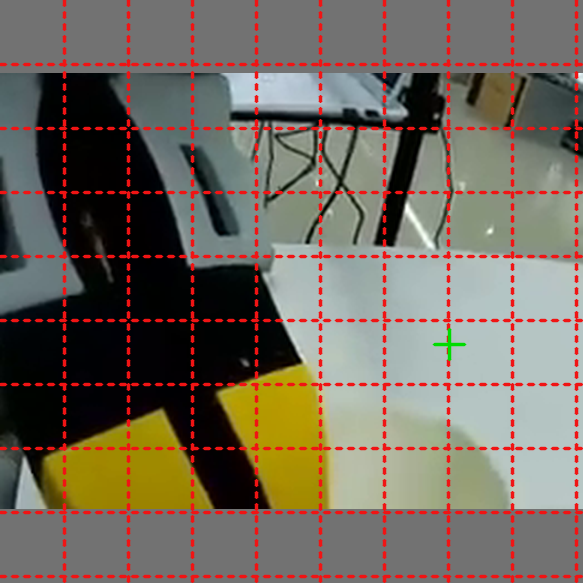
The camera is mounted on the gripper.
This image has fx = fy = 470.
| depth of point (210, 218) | 9.7cm |
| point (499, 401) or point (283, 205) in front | point (499, 401) |
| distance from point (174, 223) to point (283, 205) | 221.5cm |
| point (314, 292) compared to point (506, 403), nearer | point (506, 403) |
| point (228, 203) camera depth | 10.1cm |
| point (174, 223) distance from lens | 9.0cm |
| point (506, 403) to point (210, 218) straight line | 36.6cm |
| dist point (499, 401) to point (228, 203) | 35.9cm |
